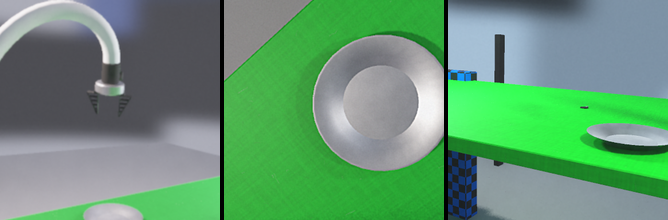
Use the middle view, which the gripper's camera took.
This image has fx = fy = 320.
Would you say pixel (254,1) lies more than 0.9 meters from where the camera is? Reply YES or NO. YES
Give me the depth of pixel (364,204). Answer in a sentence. The image puts pixel (364,204) at a depth of 0.460 meters.
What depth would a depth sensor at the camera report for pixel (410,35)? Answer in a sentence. Seen from the camera, pixel (410,35) lies at a depth of 0.406 meters.
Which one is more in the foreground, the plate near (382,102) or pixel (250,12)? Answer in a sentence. Between the plate near (382,102) and pixel (250,12), the one that comes first in depth is the plate near (382,102).
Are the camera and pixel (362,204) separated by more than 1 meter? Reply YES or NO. NO
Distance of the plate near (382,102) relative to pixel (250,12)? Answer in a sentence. From pixel (250,12) to the plate near (382,102) it is 0.963 meters.
